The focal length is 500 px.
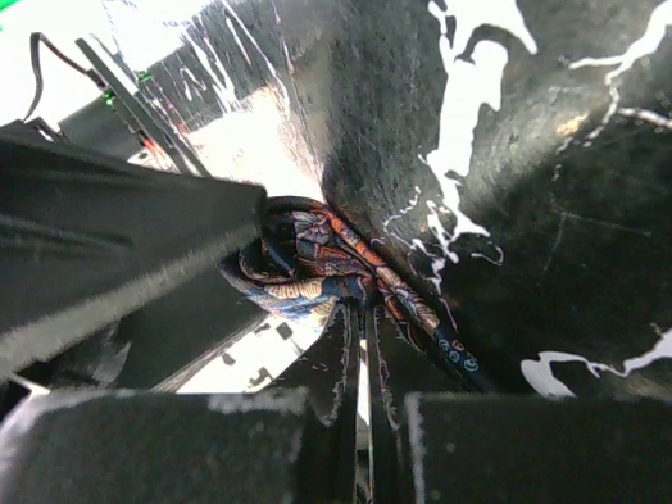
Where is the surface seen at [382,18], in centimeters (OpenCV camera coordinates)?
(0.6, -2.8, 6.0)

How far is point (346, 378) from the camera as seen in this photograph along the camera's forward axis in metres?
0.088

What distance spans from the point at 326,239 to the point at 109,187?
0.188 ft

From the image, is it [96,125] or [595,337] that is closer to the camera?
[595,337]

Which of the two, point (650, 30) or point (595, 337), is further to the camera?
point (595, 337)

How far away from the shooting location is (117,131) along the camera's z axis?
47.1cm

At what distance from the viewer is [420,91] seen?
6.4cm

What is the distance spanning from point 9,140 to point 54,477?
124 mm

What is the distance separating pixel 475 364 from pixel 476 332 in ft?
0.034

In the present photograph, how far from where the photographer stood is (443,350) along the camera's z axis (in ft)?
0.384

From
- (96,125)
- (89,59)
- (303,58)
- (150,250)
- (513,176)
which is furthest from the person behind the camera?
(89,59)

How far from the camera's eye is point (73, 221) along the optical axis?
0.413 feet

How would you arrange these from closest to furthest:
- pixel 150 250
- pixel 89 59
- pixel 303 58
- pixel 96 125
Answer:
pixel 303 58, pixel 150 250, pixel 96 125, pixel 89 59

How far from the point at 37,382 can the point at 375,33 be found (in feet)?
0.518

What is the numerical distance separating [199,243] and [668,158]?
4.05 inches

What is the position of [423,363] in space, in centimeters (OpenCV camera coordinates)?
(1.7, 2.1, 9.4)

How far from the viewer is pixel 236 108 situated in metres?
0.157

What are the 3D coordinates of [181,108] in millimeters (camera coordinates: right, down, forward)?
(-78, -73, 258)

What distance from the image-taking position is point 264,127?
143 mm

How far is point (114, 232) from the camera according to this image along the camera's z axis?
0.125 meters

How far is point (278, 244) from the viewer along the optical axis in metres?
0.142

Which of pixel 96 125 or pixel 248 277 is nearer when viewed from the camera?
pixel 248 277
